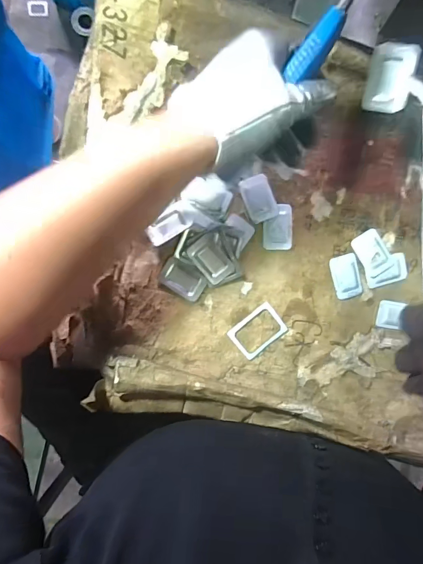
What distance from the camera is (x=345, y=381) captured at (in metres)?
0.34

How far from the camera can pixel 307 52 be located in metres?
0.26

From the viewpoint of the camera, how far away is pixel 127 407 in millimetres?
307

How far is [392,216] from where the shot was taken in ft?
1.11

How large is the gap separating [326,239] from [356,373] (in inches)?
5.33

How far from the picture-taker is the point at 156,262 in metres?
0.34

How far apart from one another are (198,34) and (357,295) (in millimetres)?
261

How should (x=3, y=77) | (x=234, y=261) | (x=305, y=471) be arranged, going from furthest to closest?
(x=3, y=77) > (x=234, y=261) > (x=305, y=471)

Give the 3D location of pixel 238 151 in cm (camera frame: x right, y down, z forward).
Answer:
(1.8, -7.7, 23.7)

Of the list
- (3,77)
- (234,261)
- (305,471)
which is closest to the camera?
(305,471)

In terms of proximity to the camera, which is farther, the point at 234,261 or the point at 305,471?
the point at 234,261

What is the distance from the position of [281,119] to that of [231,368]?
21.0 cm

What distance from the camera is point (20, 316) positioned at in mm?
236

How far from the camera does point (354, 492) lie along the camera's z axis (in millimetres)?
237

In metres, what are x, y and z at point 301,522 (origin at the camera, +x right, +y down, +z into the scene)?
(0.057, 0.152, 0.207)

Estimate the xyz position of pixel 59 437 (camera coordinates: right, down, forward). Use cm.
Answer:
(-17.9, 19.0, 43.9)

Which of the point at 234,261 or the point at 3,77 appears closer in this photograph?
the point at 234,261

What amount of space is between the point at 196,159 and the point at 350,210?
175 mm

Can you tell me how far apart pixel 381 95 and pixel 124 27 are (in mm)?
212

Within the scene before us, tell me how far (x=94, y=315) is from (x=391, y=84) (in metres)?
0.29

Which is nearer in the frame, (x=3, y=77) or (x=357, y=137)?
(x=357, y=137)

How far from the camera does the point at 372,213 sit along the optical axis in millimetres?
341

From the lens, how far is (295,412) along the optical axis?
1.005ft
